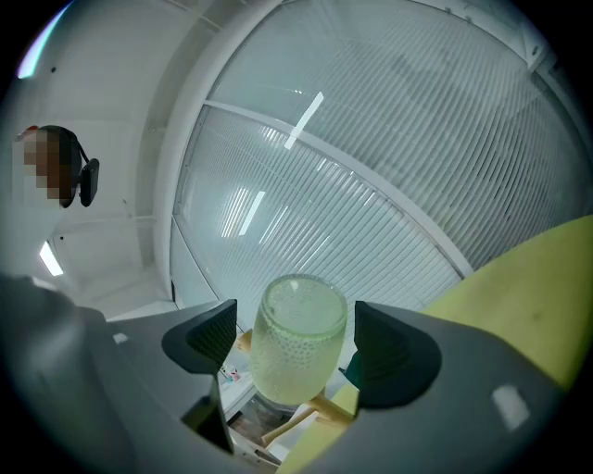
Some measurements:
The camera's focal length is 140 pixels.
Q: What's the distance from my viewpoint to the point at (x=289, y=240)?
A: 21.2 inches.
Q: Say whether the point at (x=183, y=138) is located less than 16 inches from the camera that shot this.
A: No.
Q: How far is the point at (x=384, y=174) from where the picture was taken?
A: 13.3 inches.
